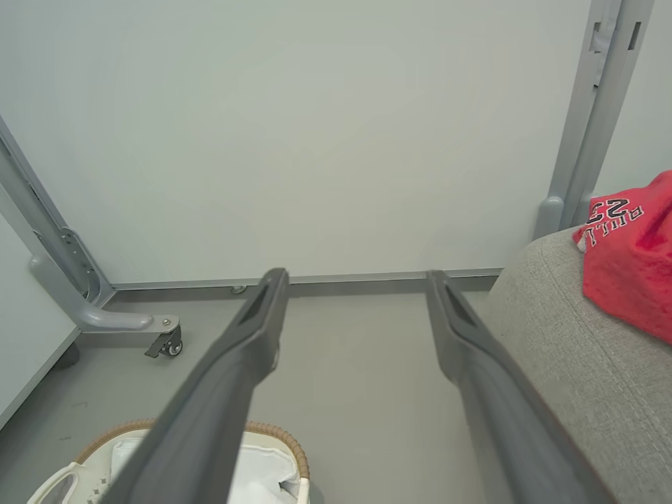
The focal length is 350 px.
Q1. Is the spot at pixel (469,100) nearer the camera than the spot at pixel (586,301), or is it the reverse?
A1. spot at pixel (586,301)

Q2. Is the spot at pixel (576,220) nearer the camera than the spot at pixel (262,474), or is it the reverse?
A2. spot at pixel (262,474)

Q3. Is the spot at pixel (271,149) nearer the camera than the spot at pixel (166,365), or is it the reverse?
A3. spot at pixel (271,149)

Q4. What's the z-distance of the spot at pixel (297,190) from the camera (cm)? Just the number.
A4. 63.1

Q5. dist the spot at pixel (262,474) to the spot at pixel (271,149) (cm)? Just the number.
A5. 48.6

